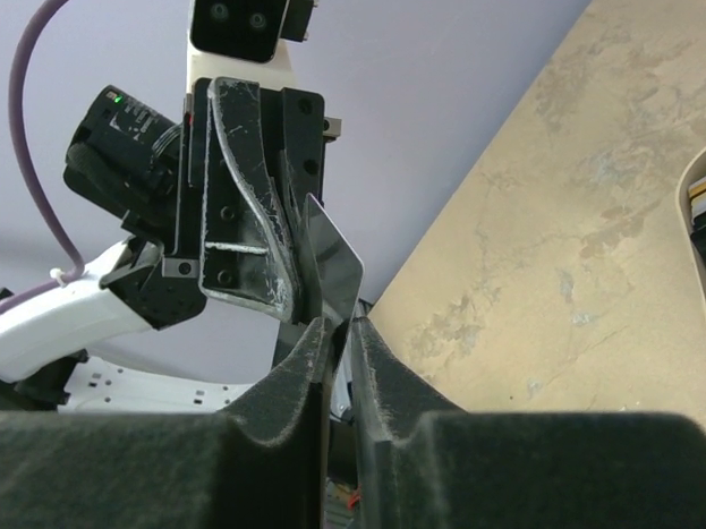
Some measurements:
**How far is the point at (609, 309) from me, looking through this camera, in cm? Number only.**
38.2

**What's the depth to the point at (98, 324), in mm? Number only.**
383

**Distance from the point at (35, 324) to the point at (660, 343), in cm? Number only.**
46.8

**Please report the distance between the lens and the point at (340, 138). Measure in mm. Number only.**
683

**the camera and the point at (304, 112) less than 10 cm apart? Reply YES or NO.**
NO

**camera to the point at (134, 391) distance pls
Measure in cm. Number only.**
48.0

